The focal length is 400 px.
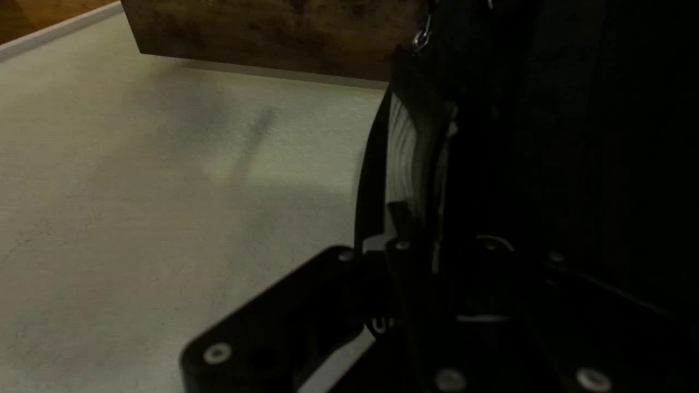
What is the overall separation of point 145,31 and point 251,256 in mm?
462

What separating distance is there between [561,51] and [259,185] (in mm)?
318

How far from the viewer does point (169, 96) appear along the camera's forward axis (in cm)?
60.5

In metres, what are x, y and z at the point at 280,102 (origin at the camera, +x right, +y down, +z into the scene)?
(-0.100, -0.134, 0.569)

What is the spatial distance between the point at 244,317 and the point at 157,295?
0.277 meters

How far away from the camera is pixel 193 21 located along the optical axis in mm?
576

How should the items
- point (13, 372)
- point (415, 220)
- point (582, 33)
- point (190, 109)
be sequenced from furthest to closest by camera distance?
point (190, 109) > point (13, 372) > point (582, 33) > point (415, 220)

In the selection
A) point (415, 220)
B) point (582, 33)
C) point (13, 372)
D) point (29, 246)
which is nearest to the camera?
point (415, 220)

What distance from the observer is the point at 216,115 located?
552 millimetres

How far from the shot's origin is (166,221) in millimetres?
396

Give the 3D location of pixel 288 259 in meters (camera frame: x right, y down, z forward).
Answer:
(-0.056, 0.055, 0.351)

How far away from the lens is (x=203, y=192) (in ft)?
1.402

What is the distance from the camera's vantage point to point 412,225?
0.454 ft

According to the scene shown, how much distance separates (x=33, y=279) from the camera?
350 mm

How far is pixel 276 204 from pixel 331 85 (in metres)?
0.260

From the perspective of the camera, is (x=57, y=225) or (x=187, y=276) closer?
(x=187, y=276)

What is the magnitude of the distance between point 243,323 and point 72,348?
28.7 centimetres

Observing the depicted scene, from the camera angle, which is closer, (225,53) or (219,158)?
(219,158)

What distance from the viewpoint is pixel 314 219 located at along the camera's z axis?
1.275 ft

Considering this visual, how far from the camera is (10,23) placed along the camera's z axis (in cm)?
179.1

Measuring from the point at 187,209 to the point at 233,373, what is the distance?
36.2 cm

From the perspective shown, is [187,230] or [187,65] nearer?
[187,230]

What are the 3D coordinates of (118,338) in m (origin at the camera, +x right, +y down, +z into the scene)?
(-0.176, 0.106, 0.302)
